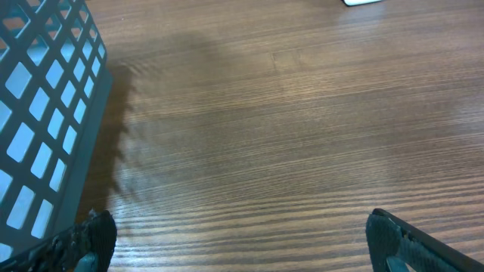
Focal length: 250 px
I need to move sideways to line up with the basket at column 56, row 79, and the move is 16cm to the left.
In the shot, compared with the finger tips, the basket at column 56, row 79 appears higher.
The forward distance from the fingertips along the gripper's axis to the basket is 14cm.
